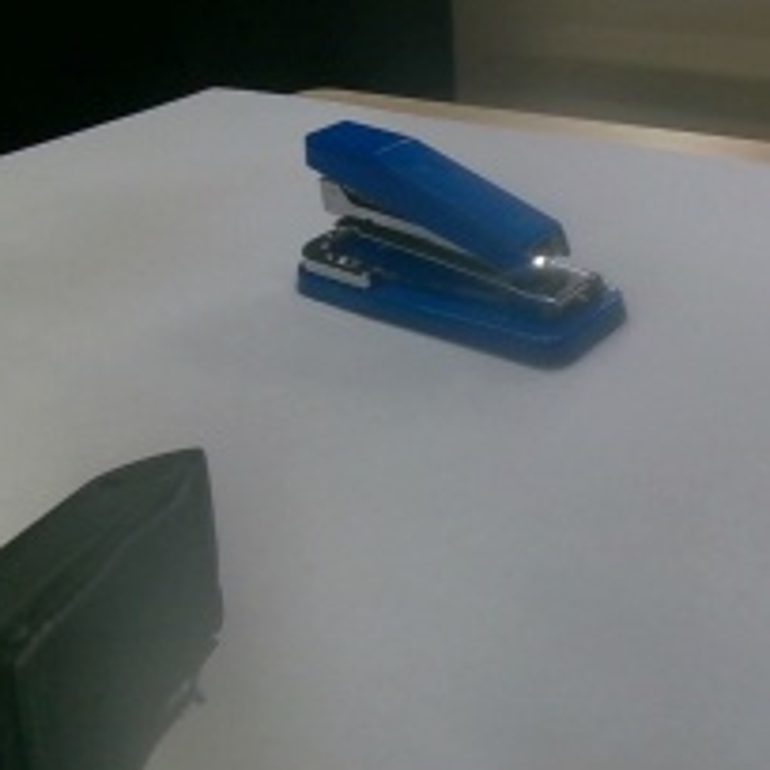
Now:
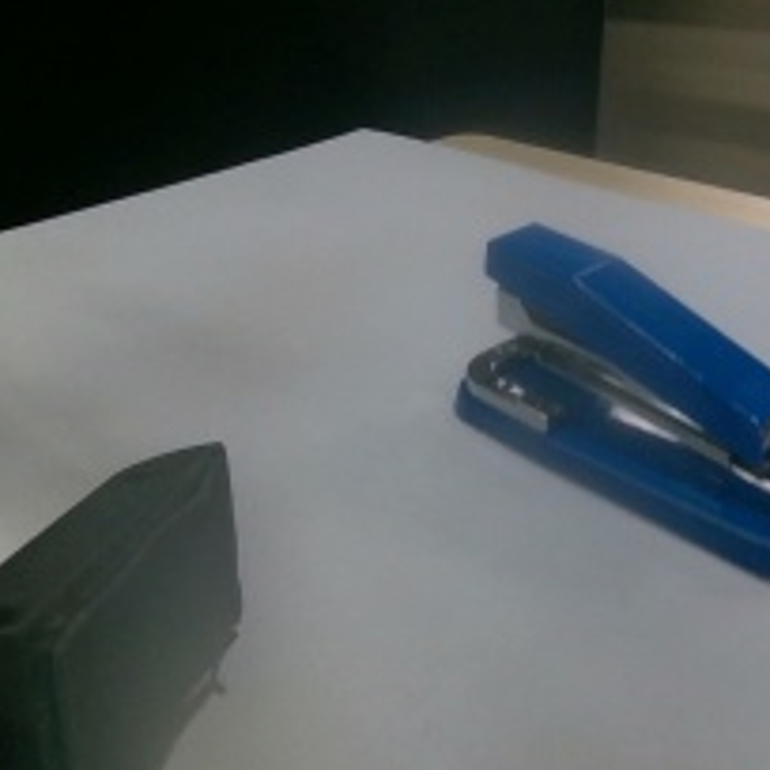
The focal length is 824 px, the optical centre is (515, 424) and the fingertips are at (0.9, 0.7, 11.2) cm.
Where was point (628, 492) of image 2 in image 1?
[435, 322]
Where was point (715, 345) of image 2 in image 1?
[491, 195]
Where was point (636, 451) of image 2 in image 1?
[438, 289]
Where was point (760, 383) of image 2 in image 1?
[526, 217]
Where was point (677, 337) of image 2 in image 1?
[460, 192]
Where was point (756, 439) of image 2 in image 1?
[523, 259]
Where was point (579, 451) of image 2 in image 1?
[393, 296]
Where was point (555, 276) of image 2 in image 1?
[360, 156]
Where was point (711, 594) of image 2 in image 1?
[498, 385]
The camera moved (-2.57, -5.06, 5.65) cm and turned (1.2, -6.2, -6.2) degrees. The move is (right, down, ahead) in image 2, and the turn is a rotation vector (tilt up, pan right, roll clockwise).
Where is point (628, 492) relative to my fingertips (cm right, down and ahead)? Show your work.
In image 1: (435, 322)
Lens distortion: small
Corrected for the turn = (435, 322) rotated by (-1.2, 6.2, 6.2) degrees = (535, 337)
Disparity in y = 337 - 492 = -155 px
Pixels from centre = 337 - 424 = -87 px
Depth = (focal length × move down - pixels from centre × move ahead) / disparity = (824 × (-5.06) - (-87) × 5.65) / (-155) = (-4169.44 - (-491.55)) / (-155) = -3677.89 / (-155) = 23.7 cm
Right of the camera = (x - centre x) × depth / focal length = (628 - 515) × 23.7 / 824 = 3.3 cm
Down from the camera = (y - centre y) × depth / focal length = (492 - 424) × 23.7 / 824 = 2.0 cm
Offset = (right, down, depth) - fingertips = (3.3, 2.0, 23.7) - (0.9, 0.7, 11.2) = (2.4, 1.3, 12.5) cm
Between the fingers? no
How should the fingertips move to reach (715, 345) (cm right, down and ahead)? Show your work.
In image 1: (491, 195)
Lens distortion: small
Corrected for the turn = (491, 195) rotated by (-1.2, 6.2, 6.2) degrees = (604, 216)
Disparity in y = 216 - 345 = -129 px
Pixels from centre = 216 - 424 = -208 px
Depth = (focal length × move down - pixels from centre × move ahead) / disparity = (824 × (-5.06) - (-208) × 5.65) / (-129) = (-4169.44 - (-1175.2)) / (-129) = -2994.24 / (-129) = 23.2 cm
Right of the camera = (x - centre x) × depth / focal length = (715 - 515) × 23.2 / 824 = 5.6 cm
Down from the camera = (y - centre y) × depth / focal length = (345 - 424) × 23.2 / 824 = -2.2 cm
Offset = (right, down, depth) - fingertips = (5.6, -2.2, 23.2) - (0.9, 0.7, 11.2) = (4.7, -2.9, 12.0) cm
Between the fingers? no
